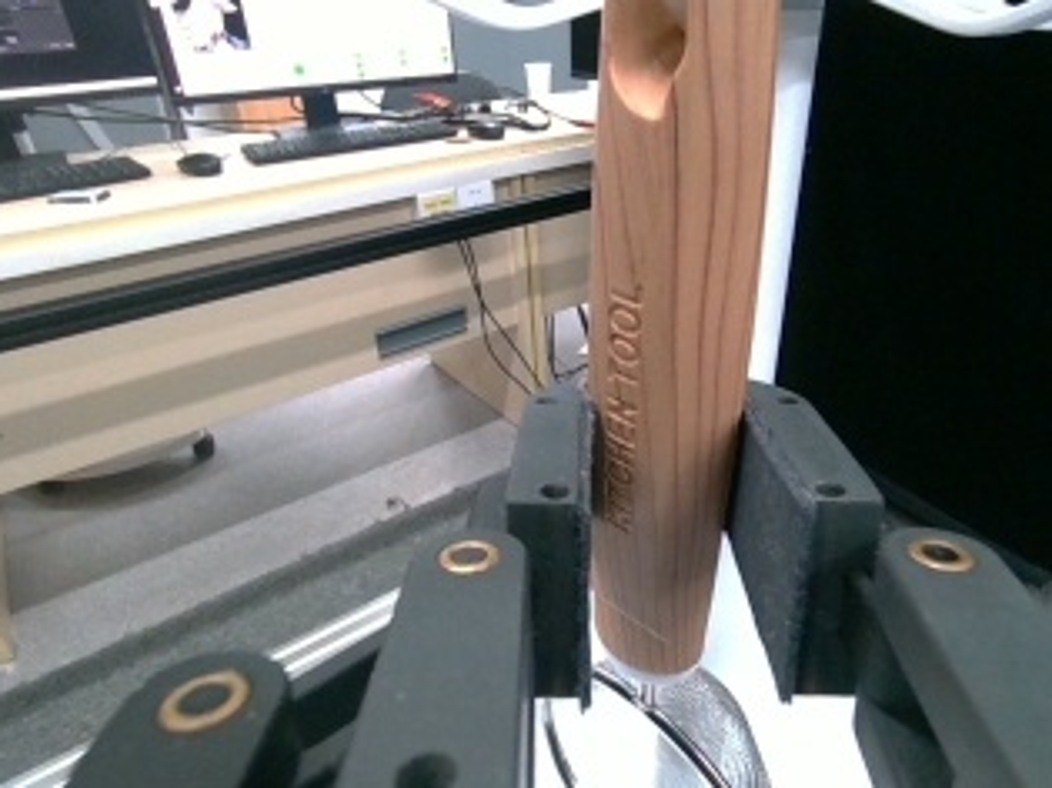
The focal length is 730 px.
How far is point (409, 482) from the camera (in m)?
1.875
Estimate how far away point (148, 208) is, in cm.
125.3
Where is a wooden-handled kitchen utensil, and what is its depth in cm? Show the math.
Pixel: (669, 335)
Edge pixels: (593, 330), (749, 341)
Apparent size = sqrt((749 - 593)^2 + (341 - 330)^2) = 156 px
True size: about 2.0 cm
Distance from the camera = focal length * true size / apparent size = 730 * 2.0 / 156 = 9.4 cm
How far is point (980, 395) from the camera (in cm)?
106.4
